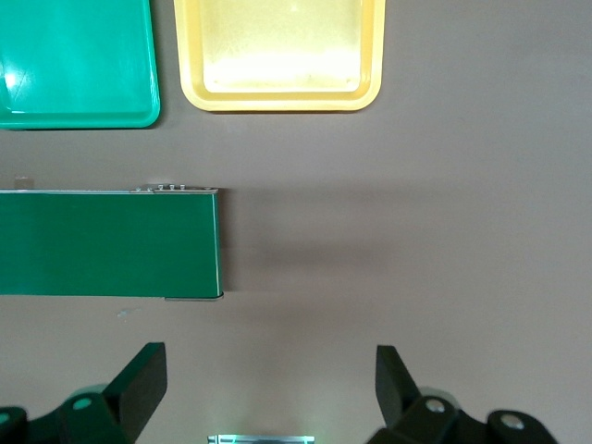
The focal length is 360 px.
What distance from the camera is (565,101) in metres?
0.496

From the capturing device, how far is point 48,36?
0.483 m

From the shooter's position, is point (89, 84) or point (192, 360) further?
point (192, 360)

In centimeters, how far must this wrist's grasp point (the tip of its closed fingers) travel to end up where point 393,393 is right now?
6.2

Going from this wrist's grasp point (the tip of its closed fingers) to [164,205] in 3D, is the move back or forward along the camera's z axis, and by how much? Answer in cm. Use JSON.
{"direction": "forward", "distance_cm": 31.0}

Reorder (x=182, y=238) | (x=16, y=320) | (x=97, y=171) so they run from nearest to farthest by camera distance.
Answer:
(x=182, y=238) → (x=97, y=171) → (x=16, y=320)

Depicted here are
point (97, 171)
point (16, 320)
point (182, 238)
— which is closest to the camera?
point (182, 238)

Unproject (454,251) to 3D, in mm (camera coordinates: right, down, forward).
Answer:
(244, 43, 557)

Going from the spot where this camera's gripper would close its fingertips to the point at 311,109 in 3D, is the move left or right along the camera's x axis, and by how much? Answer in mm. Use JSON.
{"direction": "right", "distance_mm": 28}

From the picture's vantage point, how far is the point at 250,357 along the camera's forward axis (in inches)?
24.20

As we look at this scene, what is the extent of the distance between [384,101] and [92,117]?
41.1cm

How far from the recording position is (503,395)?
0.628 m

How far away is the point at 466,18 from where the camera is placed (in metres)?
0.470

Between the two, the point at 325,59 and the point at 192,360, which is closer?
the point at 325,59

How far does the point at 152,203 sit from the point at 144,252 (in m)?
0.073

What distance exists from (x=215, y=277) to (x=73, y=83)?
33.9 cm

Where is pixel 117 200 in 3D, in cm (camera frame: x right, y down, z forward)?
(-23.9, -3.1, 47.2)

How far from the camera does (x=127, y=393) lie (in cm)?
11.5

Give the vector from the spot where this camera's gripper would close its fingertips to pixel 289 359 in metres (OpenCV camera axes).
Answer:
(-0.003, 0.174, 0.451)

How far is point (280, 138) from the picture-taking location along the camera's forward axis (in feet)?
1.692

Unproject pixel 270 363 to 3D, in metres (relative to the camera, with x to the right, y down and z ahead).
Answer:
(-0.048, 0.243, 0.618)

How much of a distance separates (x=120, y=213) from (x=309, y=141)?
27.7cm

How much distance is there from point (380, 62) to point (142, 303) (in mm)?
517

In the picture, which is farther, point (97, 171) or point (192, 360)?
point (192, 360)

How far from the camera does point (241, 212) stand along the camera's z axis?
1.790 ft

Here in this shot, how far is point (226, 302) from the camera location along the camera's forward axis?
0.587 meters

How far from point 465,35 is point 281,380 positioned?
23.83 inches
